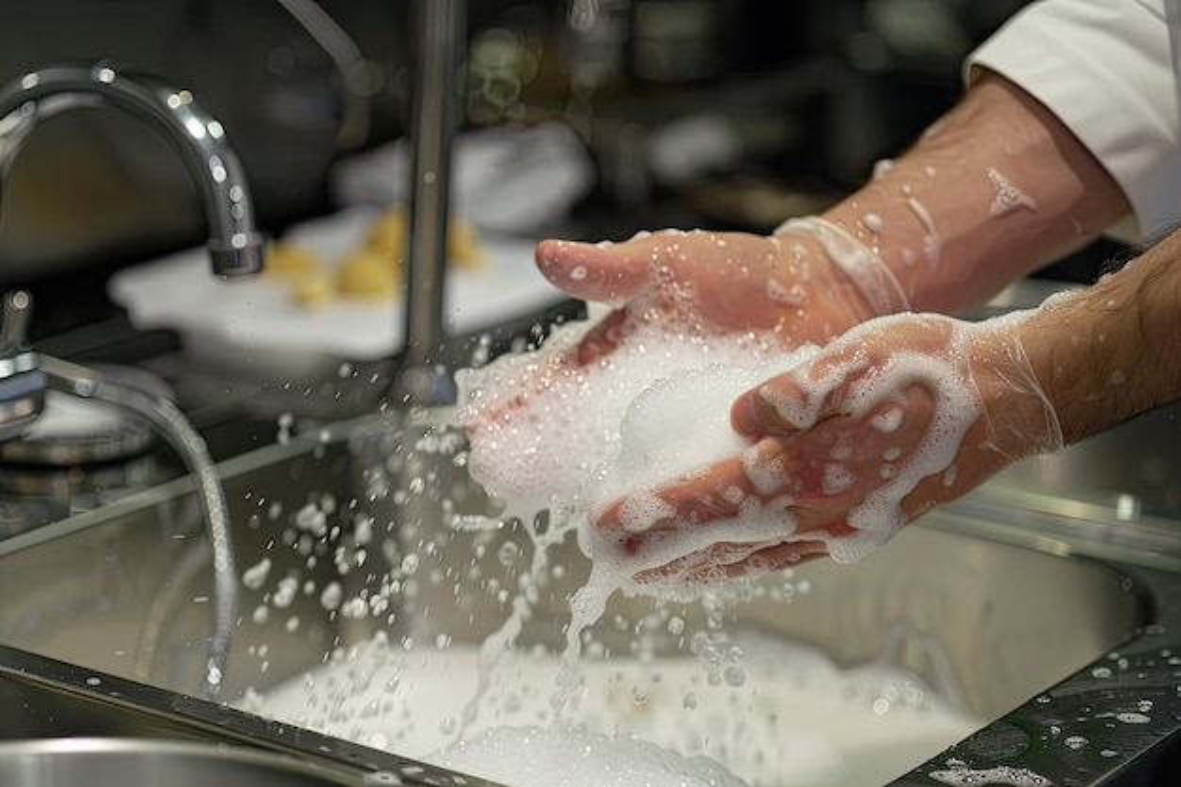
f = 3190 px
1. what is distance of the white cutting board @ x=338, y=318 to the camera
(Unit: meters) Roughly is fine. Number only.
2.32
